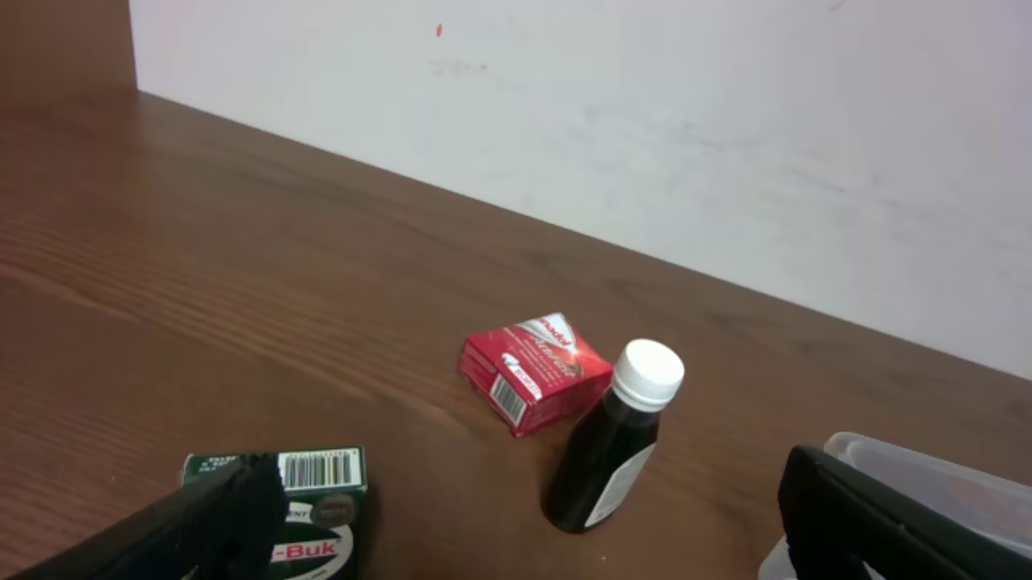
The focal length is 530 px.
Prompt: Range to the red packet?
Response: The depth of the red packet is 0.332 metres.

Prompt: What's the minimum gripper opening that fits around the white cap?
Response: Measured across, the white cap comes to 0.030 metres.

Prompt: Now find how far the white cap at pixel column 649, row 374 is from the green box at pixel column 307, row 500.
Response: The 3D distance between the green box and the white cap comes to 0.153 metres.

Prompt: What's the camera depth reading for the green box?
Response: The distance between the lens and the green box is 0.201 metres.

